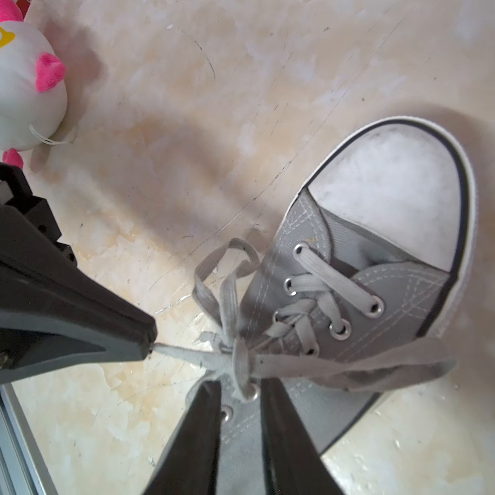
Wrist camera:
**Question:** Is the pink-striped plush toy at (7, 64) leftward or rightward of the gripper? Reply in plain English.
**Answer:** Aligning the TCP with the pink-striped plush toy at (7, 64) requires a shift to the left.

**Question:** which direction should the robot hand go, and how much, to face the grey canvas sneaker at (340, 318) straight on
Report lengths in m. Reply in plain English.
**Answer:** For a straight-on approach to the grey canvas sneaker at (340, 318), shift the end effector 0.046 meters to the right and 0.004 meters up.

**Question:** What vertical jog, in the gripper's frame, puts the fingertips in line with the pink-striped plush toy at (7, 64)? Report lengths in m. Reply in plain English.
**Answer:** The TCP, moving up or down in the gripper frame to center on the pink-striped plush toy at (7, 64), needs to go 0.113 meters up.

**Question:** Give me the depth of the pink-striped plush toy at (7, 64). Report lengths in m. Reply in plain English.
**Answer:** From the viewpoint of this photo, the pink-striped plush toy at (7, 64) is 0.266 meters away.

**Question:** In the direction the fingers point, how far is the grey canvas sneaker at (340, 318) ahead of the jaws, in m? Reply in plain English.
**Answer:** Depth-wise, along the approach, the grey canvas sneaker at (340, 318) lies in front of the fingers by 0.035 meters.

